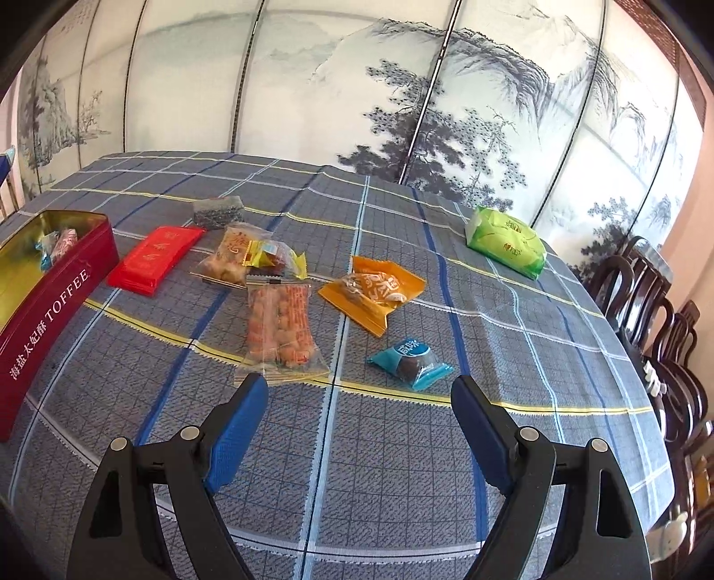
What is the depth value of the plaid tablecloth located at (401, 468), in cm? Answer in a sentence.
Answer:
Measured from the camera, the plaid tablecloth located at (401, 468) is 14 centimeters away.
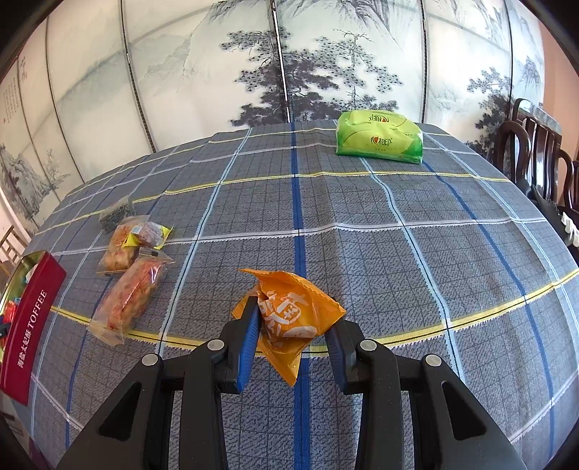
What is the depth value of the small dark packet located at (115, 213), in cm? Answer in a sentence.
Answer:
Measured from the camera, the small dark packet located at (115, 213) is 25 centimeters away.
